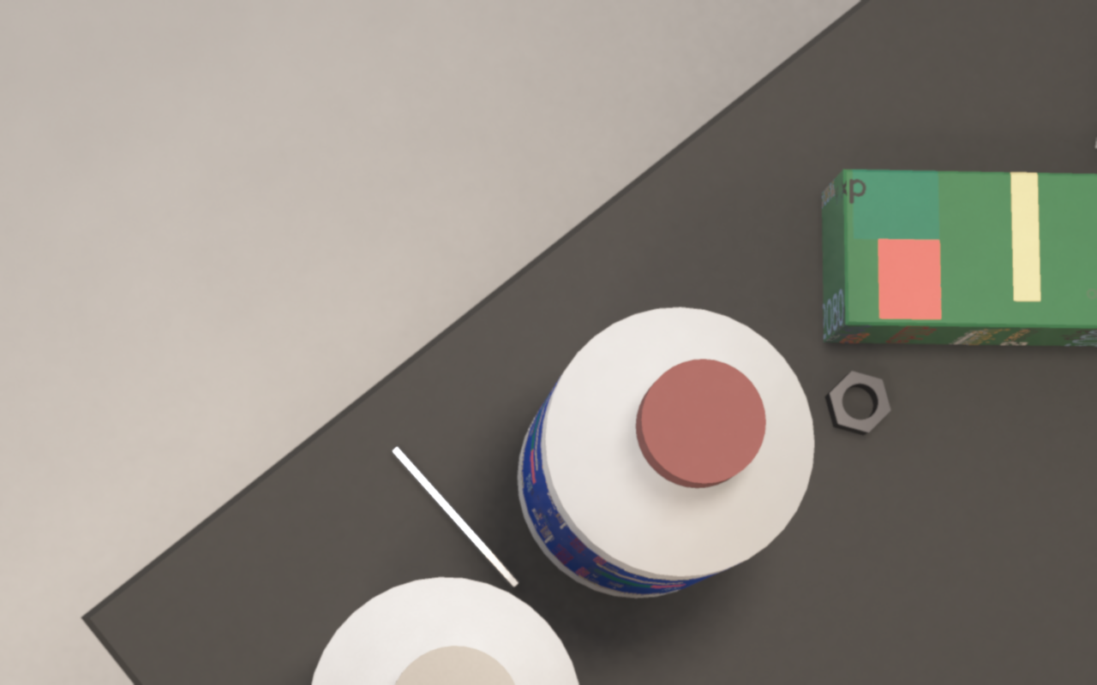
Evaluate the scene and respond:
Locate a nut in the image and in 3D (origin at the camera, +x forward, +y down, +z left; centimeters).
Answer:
[873,392], at (81.1, 1.5, -9.4)

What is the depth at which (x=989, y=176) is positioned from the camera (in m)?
0.792

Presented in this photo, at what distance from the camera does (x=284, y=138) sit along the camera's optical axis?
1734 mm

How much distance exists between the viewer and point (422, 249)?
1.731 meters

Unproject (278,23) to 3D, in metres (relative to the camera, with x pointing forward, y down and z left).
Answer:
(1.744, -0.200, 0.169)

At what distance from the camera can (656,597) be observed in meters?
0.803

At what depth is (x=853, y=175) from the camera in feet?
2.589

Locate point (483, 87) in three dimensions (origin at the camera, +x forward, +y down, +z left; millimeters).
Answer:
(1749, -160, 41)

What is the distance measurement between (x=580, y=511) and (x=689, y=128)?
107.3 centimetres

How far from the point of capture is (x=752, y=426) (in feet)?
2.188

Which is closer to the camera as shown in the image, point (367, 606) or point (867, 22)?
point (367, 606)

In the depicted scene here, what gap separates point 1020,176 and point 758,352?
0.419 ft

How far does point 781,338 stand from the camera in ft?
2.681

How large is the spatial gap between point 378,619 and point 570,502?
6.0cm

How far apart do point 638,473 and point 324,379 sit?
3.420ft

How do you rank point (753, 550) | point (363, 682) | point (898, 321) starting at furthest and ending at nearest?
1. point (898, 321)
2. point (753, 550)
3. point (363, 682)

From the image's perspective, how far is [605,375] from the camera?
0.698m
